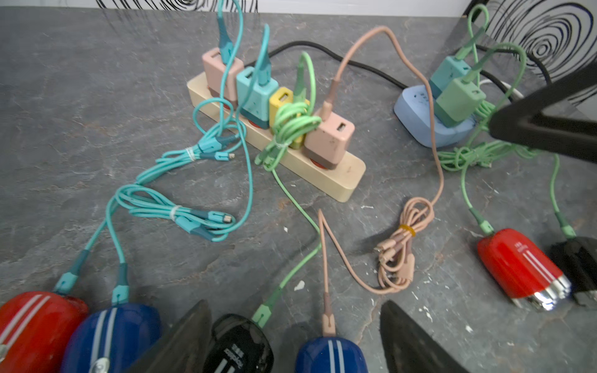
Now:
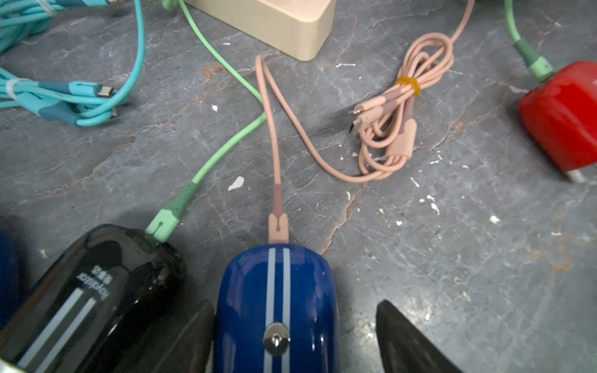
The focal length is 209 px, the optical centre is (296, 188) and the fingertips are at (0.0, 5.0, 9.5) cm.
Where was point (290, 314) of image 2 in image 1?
out of view
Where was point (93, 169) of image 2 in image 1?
[207, 266]
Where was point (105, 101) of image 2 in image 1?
[229, 227]
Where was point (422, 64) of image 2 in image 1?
[415, 215]
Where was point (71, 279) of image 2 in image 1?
[220, 352]
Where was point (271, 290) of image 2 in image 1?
[333, 370]
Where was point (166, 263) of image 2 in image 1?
[265, 345]
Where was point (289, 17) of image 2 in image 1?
[338, 184]
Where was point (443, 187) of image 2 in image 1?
[434, 301]
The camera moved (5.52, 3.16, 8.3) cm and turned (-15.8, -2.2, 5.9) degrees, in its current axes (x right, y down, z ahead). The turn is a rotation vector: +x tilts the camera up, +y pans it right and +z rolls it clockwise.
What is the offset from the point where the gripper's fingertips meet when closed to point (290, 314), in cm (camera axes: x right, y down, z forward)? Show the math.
In image 1: out of view, so can't triangulate
Estimated depth ≈ 8.2 cm
Right of the camera ≈ -0.2 cm
Down from the camera ≈ 4.6 cm
Offset = (right, down, depth) - fingertips = (-0.2, 4.6, 8.2) - (0.0, 5.0, 9.5) = (-0.2, -0.4, -1.3) cm
Between the fingers? yes
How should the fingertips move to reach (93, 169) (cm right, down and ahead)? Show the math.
In image 1: (207, 266)
Lens distortion: small
Corrected for the turn = (207, 266) rotated by (15.8, 2.2, -5.9) degrees = (227, 212)
Parallax in x = 227 - 93 = 134 px
Pixels from centre = 227 - 296 = -69 px
Depth = (focal length * move right - pixels from centre * move ahead) / parallax = (209 * 5.52 - (-69) * 8.3) / 134 = (1153.68 - (-572.7)) / 134 = 1726.38 / 134 = 12.9 cm
Right of the camera = (x - centre x) * depth / focal length = (93 - 296) * 12.9 / 209 = -12.5 cm
Down from the camera = (y - centre y) * depth / focal length = (169 - 188) * 12.9 / 209 = -1.2 cm
Offset = (right, down, depth) - fingertips = (-12.5, -1.2, 12.9) - (0.0, 5.0, 9.5) = (-12.5, -6.2, 3.4) cm
Between the fingers? no
